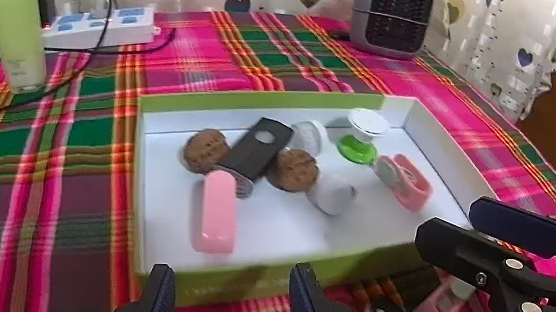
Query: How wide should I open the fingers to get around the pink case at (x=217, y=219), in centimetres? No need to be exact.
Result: Probably around 2 centimetres.
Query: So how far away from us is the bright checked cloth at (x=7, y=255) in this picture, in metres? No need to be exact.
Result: That's 0.18 metres.
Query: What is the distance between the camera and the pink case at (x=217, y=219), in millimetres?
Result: Its depth is about 185 millimetres.
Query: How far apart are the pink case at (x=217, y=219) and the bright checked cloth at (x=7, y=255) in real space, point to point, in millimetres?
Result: Roughly 131 millimetres in a straight line.
